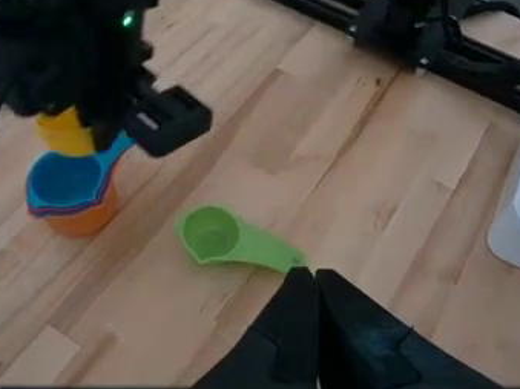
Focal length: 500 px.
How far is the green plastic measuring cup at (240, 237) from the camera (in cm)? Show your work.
Actual size ~ 11.2 cm
Edges: (179, 231), (288, 243)
Size in the image = sqrt((288 - 179)**2 + (243 - 231)**2) = 110 px
Depth = focal length * actual size / size in the image = 500 * 11.2 / 110 = 50.9 cm
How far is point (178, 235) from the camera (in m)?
0.533
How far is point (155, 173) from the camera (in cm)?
57.0
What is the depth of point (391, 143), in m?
0.612
